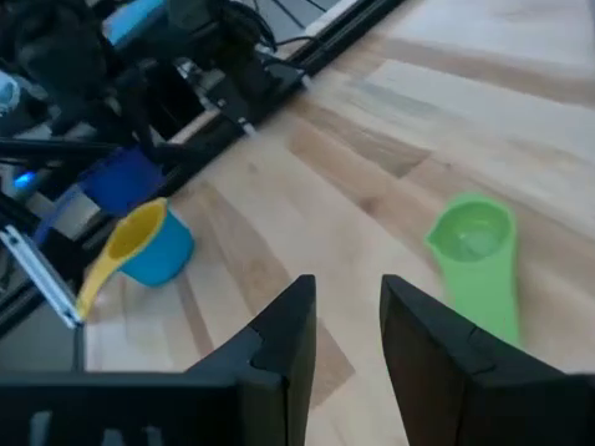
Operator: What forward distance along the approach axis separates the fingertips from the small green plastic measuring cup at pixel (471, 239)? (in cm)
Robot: 15.8 centimeters
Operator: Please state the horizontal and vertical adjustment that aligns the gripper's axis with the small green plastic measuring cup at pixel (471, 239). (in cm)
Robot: Right by 9.6 centimeters, down by 5.0 centimeters
